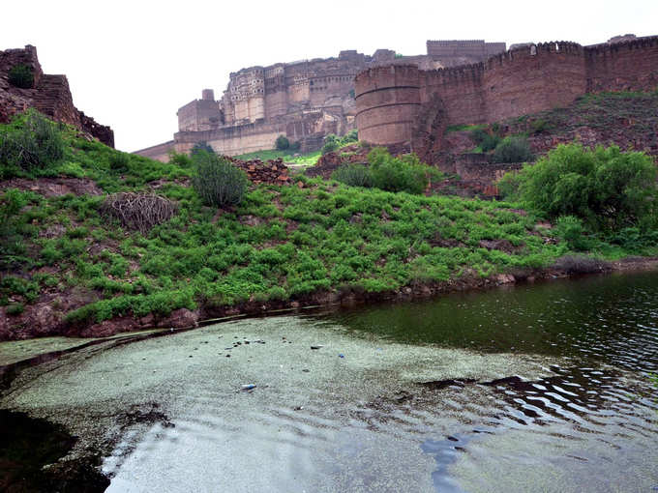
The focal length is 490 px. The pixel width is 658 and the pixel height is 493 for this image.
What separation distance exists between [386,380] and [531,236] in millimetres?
12303

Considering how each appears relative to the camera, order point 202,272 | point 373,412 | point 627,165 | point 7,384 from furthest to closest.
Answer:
1. point 627,165
2. point 202,272
3. point 7,384
4. point 373,412

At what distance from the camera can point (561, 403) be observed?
3.90m

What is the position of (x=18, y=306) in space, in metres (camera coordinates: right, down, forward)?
(-5.09, 0.99, 7.98)

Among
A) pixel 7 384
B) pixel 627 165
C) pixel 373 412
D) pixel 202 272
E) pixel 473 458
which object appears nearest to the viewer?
pixel 473 458

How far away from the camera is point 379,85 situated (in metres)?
37.5

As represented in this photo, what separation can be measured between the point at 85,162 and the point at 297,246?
6653mm

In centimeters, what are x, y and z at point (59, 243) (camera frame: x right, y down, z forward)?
(-538, -7, 972)

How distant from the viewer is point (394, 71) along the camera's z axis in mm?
37406

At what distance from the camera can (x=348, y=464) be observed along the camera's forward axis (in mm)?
3137

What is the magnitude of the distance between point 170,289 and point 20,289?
2.48 meters

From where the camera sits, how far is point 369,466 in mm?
3092

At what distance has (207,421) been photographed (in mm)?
3979

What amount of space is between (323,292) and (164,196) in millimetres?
5439

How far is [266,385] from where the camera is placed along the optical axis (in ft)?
16.0

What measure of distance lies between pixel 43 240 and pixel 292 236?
5.65 metres

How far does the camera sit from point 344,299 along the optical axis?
10.8 metres

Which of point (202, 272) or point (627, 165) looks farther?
point (627, 165)

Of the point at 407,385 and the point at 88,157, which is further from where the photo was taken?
the point at 88,157

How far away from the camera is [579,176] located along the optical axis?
16781 millimetres

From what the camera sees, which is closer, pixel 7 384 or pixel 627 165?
pixel 7 384

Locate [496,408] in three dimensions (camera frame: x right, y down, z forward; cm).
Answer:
(134, 129, 389)

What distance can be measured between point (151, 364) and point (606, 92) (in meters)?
37.8
